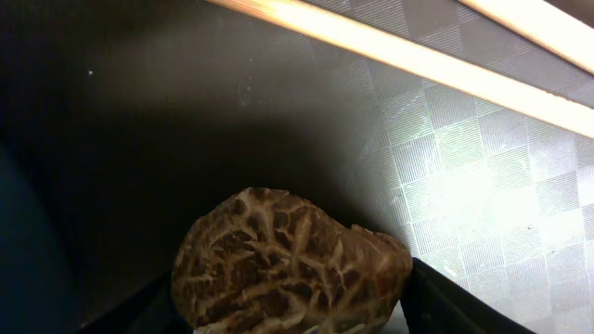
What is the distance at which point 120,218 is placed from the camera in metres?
0.09

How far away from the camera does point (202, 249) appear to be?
0.07 metres

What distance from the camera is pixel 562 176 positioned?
9.0 centimetres

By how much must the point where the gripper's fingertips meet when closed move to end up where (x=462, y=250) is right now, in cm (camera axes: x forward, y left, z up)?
(0.1, -5.4, 0.7)

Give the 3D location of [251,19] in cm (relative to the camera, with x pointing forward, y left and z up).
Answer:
(7.8, 1.2, 3.9)

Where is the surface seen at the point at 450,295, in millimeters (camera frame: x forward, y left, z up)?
(68, -34, -29)

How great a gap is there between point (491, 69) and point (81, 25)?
0.11 metres

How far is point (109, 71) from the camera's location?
0.08 metres

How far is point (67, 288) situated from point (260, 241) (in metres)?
0.07

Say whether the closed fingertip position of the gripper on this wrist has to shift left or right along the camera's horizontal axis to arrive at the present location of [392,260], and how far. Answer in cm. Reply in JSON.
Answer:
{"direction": "right", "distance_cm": 2.5}

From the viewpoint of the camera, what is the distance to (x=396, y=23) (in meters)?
0.08

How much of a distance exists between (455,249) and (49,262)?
12.5cm

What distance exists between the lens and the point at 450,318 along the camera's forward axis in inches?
2.58

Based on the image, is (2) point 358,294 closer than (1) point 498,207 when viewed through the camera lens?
Yes

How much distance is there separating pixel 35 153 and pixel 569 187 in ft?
0.52

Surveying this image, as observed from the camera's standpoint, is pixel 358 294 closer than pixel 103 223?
Yes

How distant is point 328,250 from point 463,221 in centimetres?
5.0

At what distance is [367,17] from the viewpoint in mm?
78

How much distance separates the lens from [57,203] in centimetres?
9.2

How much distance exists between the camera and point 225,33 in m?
0.08

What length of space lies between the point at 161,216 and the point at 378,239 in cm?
6.6

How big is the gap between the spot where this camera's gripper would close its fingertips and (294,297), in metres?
0.03

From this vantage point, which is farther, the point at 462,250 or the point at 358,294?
the point at 462,250

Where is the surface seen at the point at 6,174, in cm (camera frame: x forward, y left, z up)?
(8.4, 8.2, -0.2)
